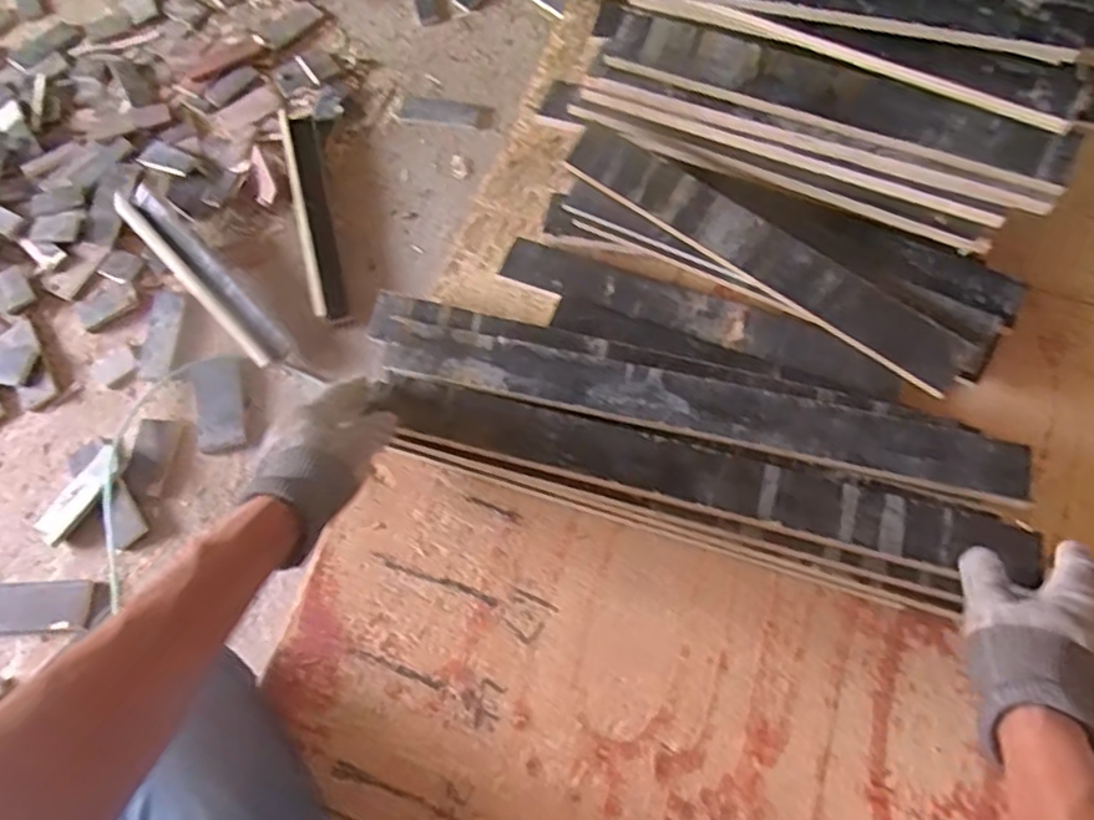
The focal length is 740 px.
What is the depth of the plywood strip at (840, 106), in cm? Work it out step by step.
Opposite edges: (617, 31), (1066, 171)
Actual size: about 38.6 cm
Apparent size = sqrt((1066 - 617)^2 + (171 - 31)^2) = 470 px
Depth = focal length * actual size / apparent size = 740 * 38.6 / 470 = 60.8 cm
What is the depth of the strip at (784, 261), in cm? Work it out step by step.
Opposite edges: (579, 140), (956, 371)
Actual size: about 37.6 cm
Apparent size = sqrt((956 - 579)^2 + (371 - 140)^2) = 442 px
Depth = focal length * actual size / apparent size = 740 * 37.6 / 442 = 63.0 cm
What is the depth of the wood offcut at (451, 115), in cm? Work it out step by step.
Opposite edges: (398, 109), (494, 119)
Actual size: about 21.3 cm
Apparent size = sqrt((494 - 398)^2 + (119 - 109)^2) = 97 px
Depth = focal length * actual size / apparent size = 740 * 21.3 / 97 = 162.5 cm
